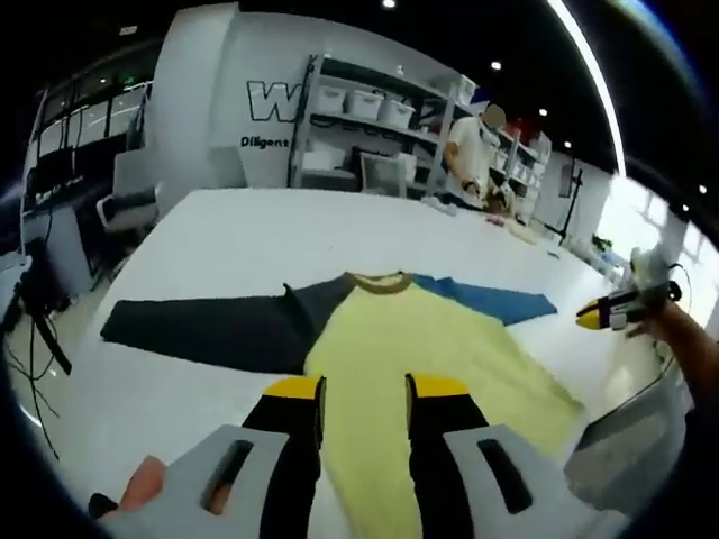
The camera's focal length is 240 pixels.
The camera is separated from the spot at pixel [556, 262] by 0.92 meters.
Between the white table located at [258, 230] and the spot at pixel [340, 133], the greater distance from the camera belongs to the spot at pixel [340, 133].
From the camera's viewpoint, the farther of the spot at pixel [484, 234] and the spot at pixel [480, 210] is the spot at pixel [480, 210].
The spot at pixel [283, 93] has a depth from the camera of 1.86 meters.
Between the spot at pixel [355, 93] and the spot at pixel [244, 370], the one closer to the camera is the spot at pixel [244, 370].
